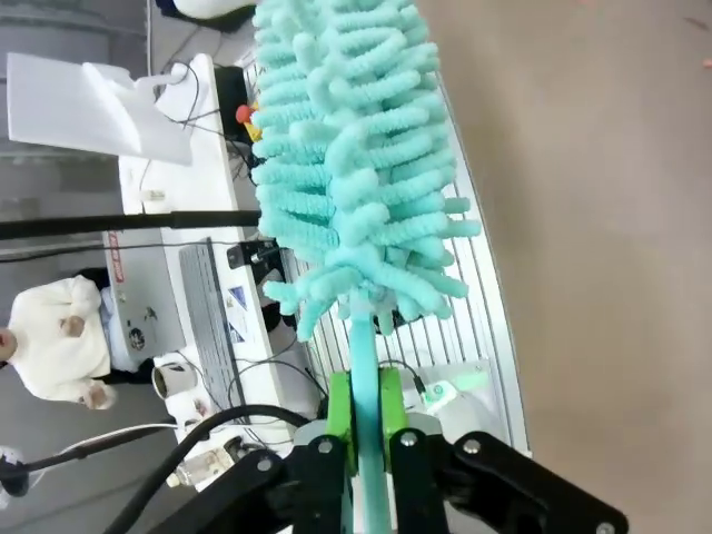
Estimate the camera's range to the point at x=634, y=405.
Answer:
37.3cm
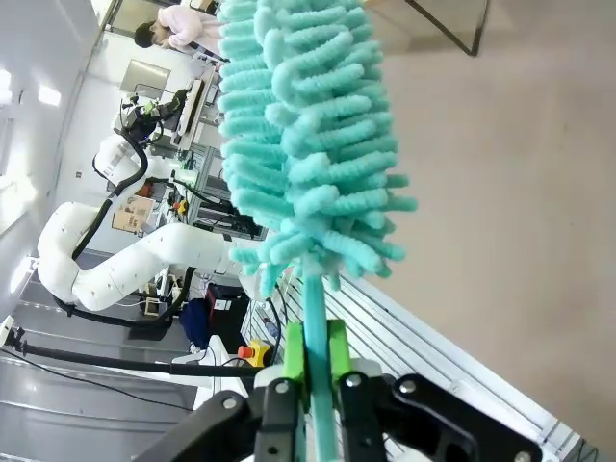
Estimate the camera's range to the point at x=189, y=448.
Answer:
7.8cm
